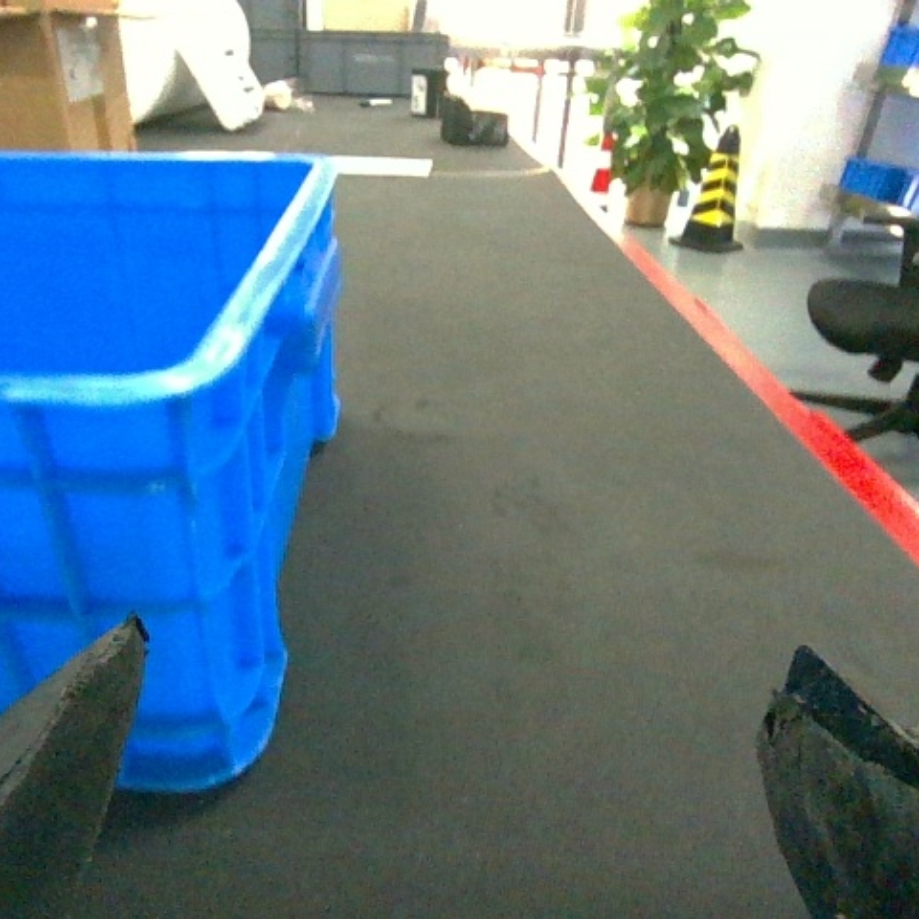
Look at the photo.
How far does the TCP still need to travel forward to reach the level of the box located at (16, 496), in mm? roughly 110 mm
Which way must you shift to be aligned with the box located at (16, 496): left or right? left
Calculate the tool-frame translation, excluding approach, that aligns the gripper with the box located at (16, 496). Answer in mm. 113 mm to the left and 45 mm down
